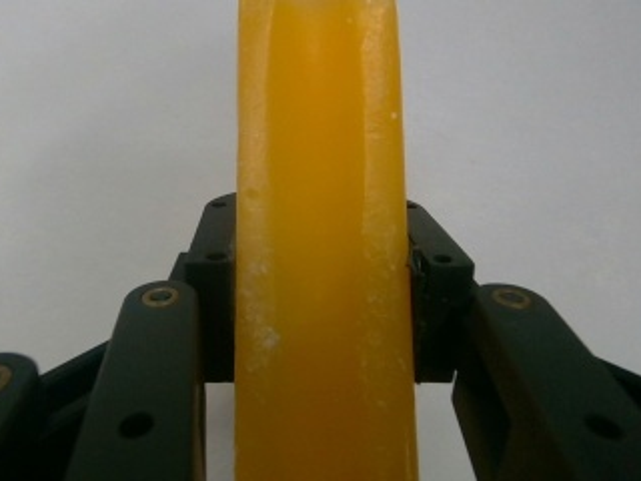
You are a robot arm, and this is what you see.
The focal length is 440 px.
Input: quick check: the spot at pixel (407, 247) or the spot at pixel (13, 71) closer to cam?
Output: spot at pixel (407, 247)
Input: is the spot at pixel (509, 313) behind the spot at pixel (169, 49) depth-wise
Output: No
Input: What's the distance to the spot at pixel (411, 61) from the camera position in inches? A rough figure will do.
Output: 8
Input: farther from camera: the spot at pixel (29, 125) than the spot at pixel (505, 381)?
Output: Yes
